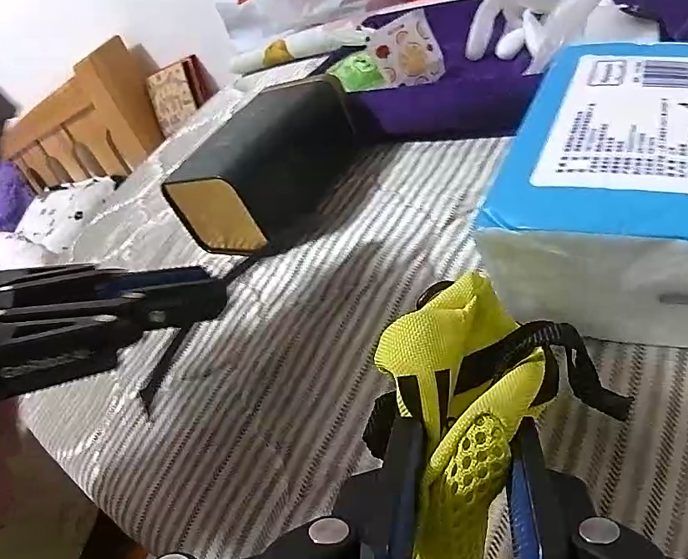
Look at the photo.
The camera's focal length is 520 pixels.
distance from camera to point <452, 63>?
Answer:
Its depth is about 405 millimeters.
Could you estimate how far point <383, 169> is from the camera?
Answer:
I'd say 336 millimeters.
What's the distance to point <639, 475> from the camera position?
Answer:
Approximately 138 millimeters.
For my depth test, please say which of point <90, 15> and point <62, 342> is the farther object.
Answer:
It's point <90, 15>.
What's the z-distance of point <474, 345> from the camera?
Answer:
128 millimeters from the camera.
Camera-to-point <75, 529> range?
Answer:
Somewhere near 941 millimeters.
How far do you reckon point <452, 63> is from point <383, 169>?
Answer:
Roughly 145 millimeters.
